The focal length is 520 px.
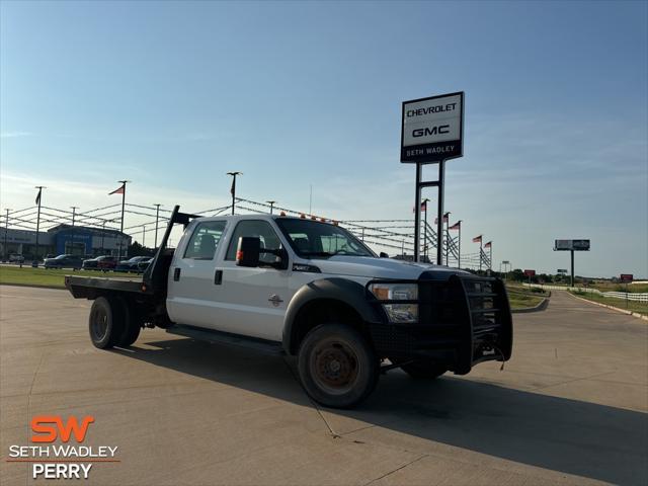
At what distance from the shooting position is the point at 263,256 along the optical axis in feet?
20.6

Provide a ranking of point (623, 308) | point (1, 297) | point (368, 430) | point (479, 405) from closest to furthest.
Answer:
point (368, 430), point (479, 405), point (1, 297), point (623, 308)

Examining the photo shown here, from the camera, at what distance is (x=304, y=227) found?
21.6 feet

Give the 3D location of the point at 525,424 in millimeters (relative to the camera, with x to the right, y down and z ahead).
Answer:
(2007, 1806, 5184)

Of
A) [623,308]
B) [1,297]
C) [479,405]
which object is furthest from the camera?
[623,308]

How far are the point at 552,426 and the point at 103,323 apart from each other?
6.49 meters

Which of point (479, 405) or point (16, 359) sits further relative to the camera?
point (16, 359)

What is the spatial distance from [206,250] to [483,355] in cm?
377

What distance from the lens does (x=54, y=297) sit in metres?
17.8

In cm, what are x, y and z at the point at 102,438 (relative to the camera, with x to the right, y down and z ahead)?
(-178, 158, 420)

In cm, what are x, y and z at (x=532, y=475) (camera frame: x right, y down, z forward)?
(153, 170, 383)

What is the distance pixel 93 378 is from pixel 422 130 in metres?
15.1

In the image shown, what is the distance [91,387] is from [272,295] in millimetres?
2225

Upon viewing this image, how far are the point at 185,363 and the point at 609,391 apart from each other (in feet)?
18.8

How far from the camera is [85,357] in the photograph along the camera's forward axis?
289 inches

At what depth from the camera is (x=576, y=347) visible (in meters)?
11.3

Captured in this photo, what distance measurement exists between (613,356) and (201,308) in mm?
8098

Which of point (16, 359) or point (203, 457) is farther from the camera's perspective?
point (16, 359)

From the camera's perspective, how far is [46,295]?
18.7 metres

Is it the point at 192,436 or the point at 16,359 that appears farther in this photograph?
the point at 16,359

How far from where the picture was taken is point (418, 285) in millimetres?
5023

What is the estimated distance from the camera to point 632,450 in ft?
14.9

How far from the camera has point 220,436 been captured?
431cm
